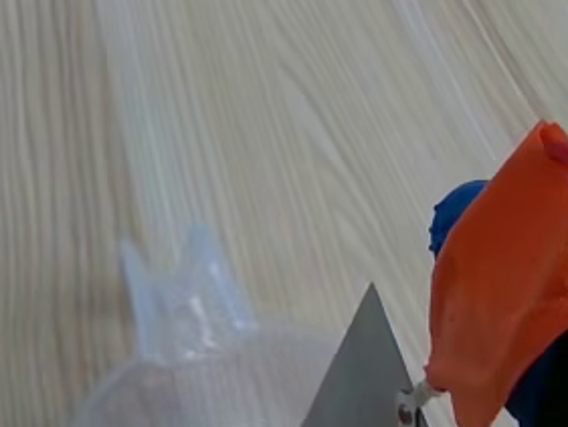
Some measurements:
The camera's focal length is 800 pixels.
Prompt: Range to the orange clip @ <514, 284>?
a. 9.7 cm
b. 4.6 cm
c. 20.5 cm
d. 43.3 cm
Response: a

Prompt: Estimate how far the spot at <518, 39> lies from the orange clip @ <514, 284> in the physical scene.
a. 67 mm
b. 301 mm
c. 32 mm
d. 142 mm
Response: b

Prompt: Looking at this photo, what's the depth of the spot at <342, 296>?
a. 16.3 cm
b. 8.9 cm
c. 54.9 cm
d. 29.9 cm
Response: d

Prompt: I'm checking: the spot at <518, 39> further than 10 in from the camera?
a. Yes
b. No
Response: a

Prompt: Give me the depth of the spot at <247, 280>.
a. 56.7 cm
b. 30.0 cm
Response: b

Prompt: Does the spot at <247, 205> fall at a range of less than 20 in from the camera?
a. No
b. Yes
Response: b

